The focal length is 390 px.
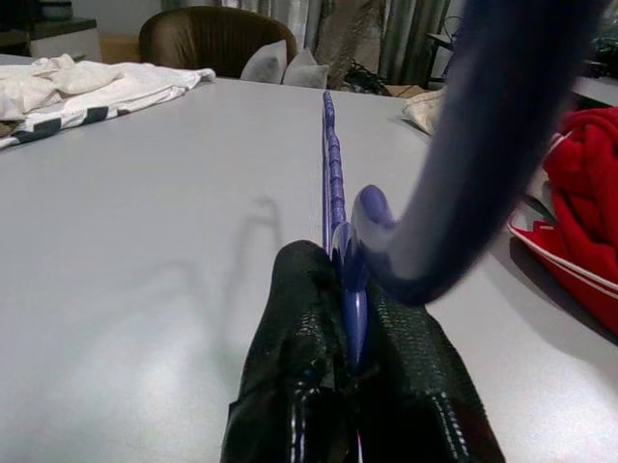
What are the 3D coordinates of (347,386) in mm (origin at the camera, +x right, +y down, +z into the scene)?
(6, 25, 61)

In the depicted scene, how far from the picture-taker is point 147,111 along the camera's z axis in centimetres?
52.6

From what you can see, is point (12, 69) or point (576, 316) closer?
point (576, 316)

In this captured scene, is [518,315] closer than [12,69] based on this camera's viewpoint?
Yes

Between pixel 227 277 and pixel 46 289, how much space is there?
10.4cm

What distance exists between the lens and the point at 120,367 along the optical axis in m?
0.191

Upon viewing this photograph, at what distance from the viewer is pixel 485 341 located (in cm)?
23.2

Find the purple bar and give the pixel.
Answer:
(334, 193)

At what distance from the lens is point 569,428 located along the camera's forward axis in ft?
0.624

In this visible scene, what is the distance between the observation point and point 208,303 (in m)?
0.235

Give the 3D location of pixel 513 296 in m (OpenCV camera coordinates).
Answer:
(0.142, 0.048, 0.272)

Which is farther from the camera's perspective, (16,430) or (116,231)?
(116,231)

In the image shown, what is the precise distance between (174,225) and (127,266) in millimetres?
55

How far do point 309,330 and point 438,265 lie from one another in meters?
0.024

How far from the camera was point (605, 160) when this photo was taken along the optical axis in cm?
31.6

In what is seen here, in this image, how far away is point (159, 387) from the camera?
0.184 m

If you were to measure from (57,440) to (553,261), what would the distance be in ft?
0.976

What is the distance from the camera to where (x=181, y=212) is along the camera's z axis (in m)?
0.317
